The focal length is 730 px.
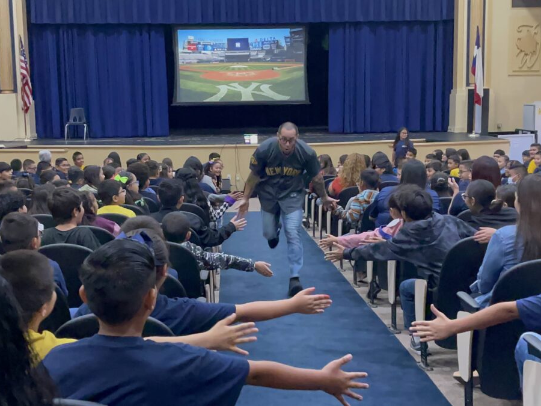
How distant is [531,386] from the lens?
264 centimetres

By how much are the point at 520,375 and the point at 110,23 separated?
14.2 metres

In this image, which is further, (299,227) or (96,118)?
(96,118)

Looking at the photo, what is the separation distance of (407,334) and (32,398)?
4102mm

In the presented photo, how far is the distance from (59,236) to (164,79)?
1239 centimetres

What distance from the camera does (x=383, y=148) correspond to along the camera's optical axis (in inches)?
529

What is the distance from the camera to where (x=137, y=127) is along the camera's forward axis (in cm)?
1611

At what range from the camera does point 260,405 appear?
148 inches

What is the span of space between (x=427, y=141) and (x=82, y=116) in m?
7.04

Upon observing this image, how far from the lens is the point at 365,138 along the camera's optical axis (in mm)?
14772

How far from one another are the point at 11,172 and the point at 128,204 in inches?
102

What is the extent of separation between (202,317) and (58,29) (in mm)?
14500

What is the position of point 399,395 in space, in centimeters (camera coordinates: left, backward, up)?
(-68, -385, -102)

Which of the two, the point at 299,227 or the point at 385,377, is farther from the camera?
the point at 299,227

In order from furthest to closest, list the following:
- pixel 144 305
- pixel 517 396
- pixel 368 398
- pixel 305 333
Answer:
pixel 305 333 → pixel 368 398 → pixel 517 396 → pixel 144 305

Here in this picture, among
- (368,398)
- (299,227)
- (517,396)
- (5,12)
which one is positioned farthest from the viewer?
(5,12)

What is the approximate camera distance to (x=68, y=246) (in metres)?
3.62

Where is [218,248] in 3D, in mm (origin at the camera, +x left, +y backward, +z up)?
(520, -7311, -451)

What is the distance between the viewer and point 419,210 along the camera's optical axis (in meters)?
4.18

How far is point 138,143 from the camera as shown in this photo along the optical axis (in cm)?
1375

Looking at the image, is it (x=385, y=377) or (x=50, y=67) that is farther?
(x=50, y=67)

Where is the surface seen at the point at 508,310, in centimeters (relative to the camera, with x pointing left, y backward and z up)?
(-83, -256, -38)

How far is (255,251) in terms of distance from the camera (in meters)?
8.13
